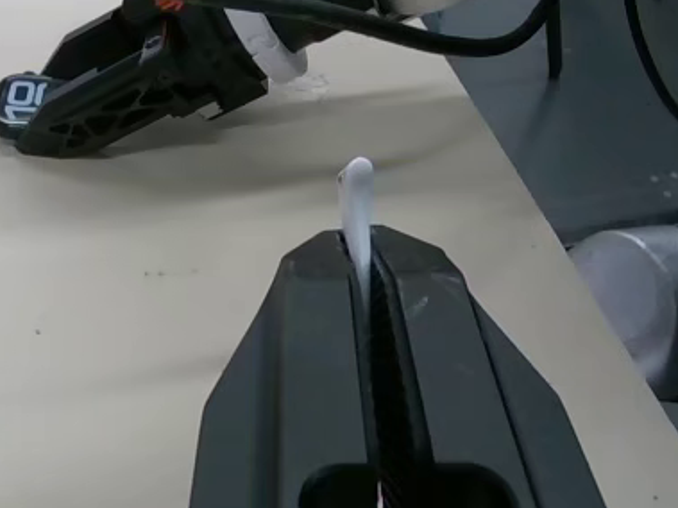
> Which of the point at (417, 335) and the point at (228, 279) is at the front, depth-wise?
the point at (417, 335)
> Which of the point at (503, 267) and the white strap @ (355, 206) is at the front, depth-wise?
the white strap @ (355, 206)
> Which of the point at (237, 108) and the point at (453, 312) is at the front, depth-wise?
the point at (453, 312)
> Quick one: depth of the point at (421, 301)?
7.6 cm
> Compute the depth of the point at (401, 392) in camera coordinates.
7.0 cm
